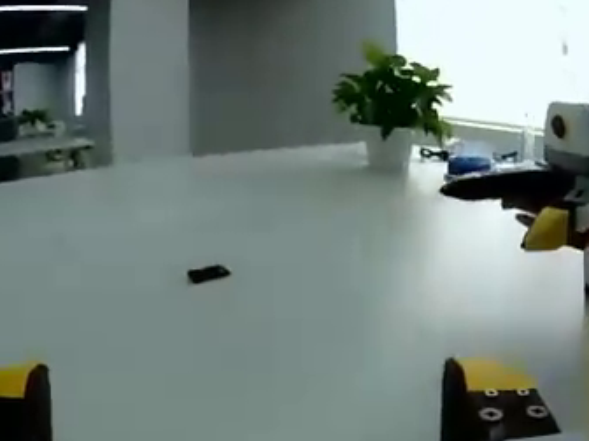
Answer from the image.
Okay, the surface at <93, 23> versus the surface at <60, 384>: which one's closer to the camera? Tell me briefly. Closer: the surface at <60, 384>
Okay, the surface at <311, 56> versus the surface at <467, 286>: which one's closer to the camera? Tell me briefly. Closer: the surface at <467, 286>
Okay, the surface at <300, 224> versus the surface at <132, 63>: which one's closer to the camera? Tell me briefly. Closer: the surface at <300, 224>
